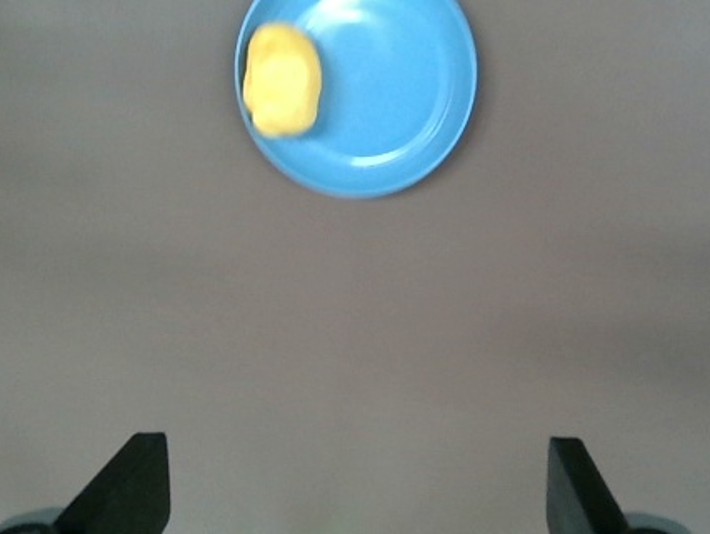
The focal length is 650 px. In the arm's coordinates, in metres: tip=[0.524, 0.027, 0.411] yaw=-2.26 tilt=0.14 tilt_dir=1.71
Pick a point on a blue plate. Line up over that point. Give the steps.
Blue plate: pixel (390, 34)
Spot straight below the gripper: (433, 183)
Error right in the image ≈ -0.035 m
Error up in the image ≈ 0.126 m
Image right, in the arm's axes = (cos(yaw), sin(yaw)) = (cos(-2.26), sin(-2.26)) = (-0.636, -0.772)
Image up, in the arm's axes = (-sin(yaw), cos(yaw)) = (0.772, -0.636)
Move = error right × image right + error up × image up = -0.035 × (-0.636, -0.772) + 0.126 × (0.772, -0.636) = (0.120, -0.053) m
Target = tip + move = (0.524, 0.027) + (0.120, -0.053) = (0.644, -0.026) m
Length of the move = √(0.120² + (-0.053)²) = 0.131 m
Already lined up (within 0.02 m)? 0.131 ≥ 0.02, so no
